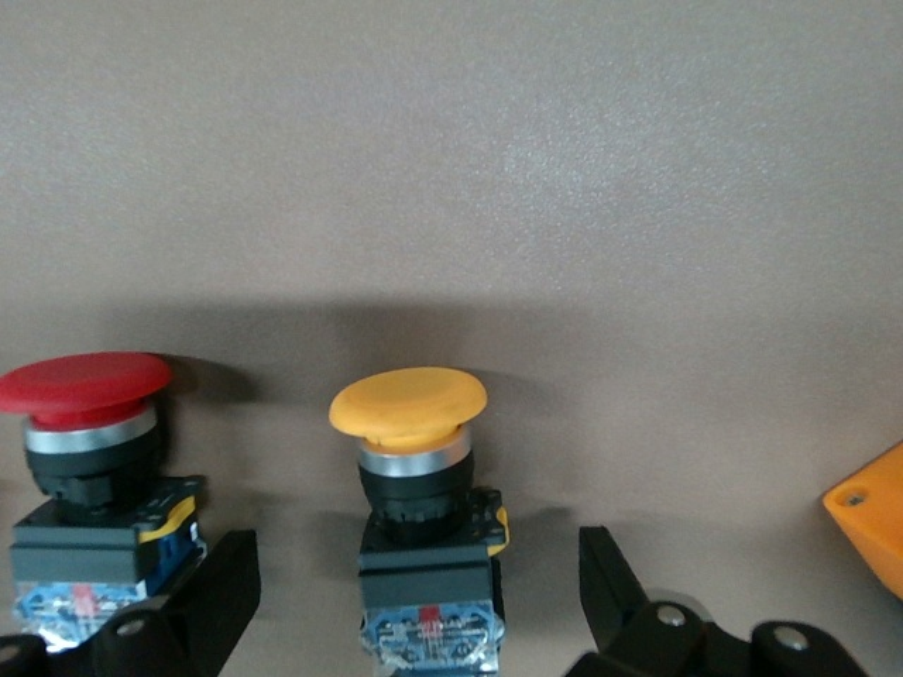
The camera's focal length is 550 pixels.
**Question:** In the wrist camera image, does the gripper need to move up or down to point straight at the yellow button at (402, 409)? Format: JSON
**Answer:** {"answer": "up"}

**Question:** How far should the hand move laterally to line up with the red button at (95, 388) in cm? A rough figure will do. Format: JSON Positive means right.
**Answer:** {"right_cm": -8}

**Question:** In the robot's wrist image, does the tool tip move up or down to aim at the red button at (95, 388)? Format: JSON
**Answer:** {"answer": "up"}

